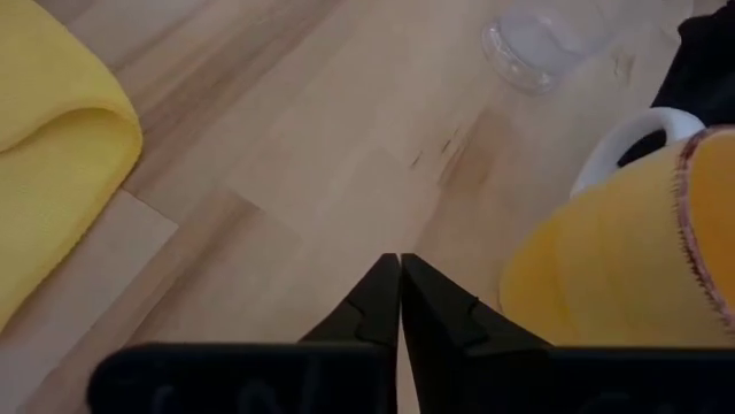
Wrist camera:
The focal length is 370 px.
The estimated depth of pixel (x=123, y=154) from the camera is 5.9in.
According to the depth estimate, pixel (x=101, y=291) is 5.4in from the camera.
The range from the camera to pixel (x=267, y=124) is 7.2in.
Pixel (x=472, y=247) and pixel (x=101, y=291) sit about 6.5in from each other.
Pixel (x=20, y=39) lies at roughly 5.8in from the camera.
